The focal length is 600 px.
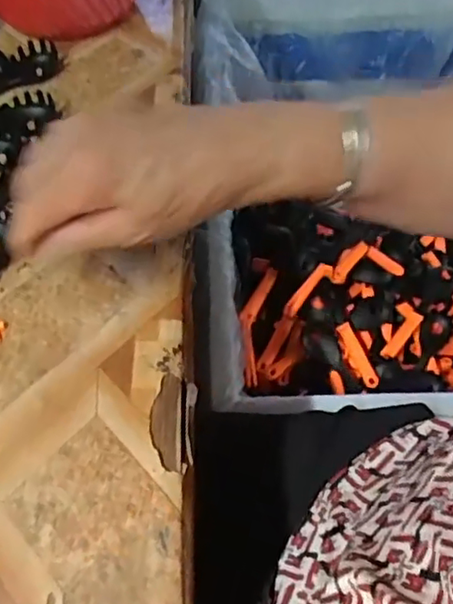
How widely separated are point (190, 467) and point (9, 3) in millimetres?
443

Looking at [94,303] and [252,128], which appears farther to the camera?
[94,303]

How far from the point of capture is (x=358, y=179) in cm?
32.4

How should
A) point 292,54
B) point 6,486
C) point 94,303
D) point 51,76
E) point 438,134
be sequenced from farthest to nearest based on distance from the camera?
point 292,54 > point 51,76 > point 94,303 > point 438,134 > point 6,486

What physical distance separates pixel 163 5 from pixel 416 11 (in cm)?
68.2

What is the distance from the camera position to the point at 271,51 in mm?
1114

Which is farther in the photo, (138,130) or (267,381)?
(267,381)

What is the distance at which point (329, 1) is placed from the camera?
107.7 centimetres

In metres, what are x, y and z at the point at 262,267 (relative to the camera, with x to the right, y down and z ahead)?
(0.042, -0.042, 0.722)

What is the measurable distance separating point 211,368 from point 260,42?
2.440 feet

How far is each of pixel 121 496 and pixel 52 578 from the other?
0.049m

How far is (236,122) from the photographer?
30.3cm

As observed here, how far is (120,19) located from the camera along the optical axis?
1.886ft

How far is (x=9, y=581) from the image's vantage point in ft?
0.938

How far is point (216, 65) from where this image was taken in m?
0.899

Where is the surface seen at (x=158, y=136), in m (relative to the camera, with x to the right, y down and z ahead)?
(-0.033, -0.081, 0.289)

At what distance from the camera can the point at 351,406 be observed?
1.832ft

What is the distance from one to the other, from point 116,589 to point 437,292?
618mm

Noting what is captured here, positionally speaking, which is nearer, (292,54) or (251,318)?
(251,318)

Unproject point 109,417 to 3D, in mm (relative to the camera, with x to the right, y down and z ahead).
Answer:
(-66, 64, 334)

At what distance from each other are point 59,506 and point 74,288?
0.138 meters

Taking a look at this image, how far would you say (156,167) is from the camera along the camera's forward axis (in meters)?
0.285

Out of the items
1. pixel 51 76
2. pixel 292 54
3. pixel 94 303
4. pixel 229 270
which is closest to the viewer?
pixel 94 303
